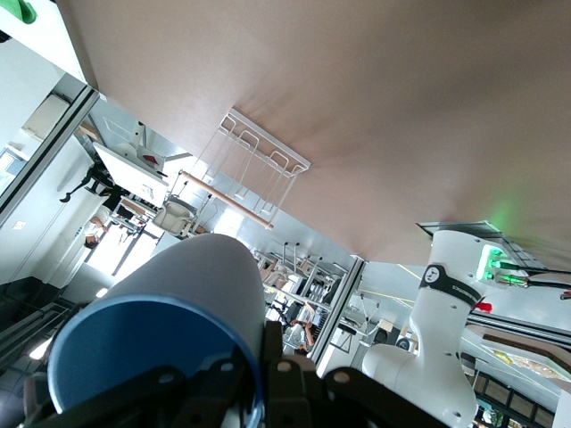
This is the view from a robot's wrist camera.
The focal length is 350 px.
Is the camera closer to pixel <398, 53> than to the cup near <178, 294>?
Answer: no
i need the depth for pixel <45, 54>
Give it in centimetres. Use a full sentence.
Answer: From where the picture was taken, pixel <45, 54> is about 102.0cm away.
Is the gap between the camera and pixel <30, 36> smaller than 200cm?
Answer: yes
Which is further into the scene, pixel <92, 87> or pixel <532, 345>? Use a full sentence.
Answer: Of the two, pixel <92, 87> and pixel <532, 345>, the farther is pixel <532, 345>.
